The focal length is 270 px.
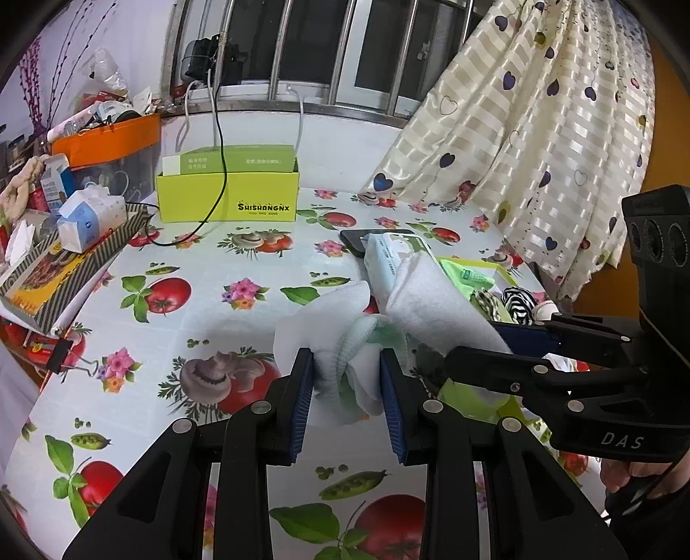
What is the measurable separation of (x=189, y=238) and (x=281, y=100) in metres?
0.386

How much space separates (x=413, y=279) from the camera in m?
0.111

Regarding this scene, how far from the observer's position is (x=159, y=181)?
0.363 m

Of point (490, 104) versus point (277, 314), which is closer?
point (277, 314)

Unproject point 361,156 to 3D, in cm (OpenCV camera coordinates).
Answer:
(4.4, -31.9, 58.0)

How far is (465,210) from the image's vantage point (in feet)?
2.017

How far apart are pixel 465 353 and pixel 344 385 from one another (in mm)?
58

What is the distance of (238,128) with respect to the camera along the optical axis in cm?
50.2

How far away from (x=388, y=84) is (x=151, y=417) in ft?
2.587

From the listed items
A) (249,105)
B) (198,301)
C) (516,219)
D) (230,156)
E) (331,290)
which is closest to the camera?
(198,301)

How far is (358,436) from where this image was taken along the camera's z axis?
0.203 metres

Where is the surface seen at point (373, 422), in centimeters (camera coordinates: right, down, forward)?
(2.7, 11.9, 21.4)

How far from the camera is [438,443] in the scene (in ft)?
0.200

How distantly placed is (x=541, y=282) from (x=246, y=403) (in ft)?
2.690

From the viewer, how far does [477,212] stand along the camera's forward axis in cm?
58.1

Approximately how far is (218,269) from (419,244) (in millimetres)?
277

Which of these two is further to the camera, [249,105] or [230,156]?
[249,105]

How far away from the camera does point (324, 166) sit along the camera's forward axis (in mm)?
591

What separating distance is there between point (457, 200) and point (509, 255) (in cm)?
24.1

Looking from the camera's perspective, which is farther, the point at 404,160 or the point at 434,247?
the point at 404,160

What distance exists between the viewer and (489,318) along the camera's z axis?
0.910ft

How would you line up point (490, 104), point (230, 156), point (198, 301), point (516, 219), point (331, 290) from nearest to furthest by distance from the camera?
point (198, 301)
point (331, 290)
point (230, 156)
point (490, 104)
point (516, 219)

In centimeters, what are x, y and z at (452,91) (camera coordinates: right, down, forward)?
(25.4, -46.0, 44.8)
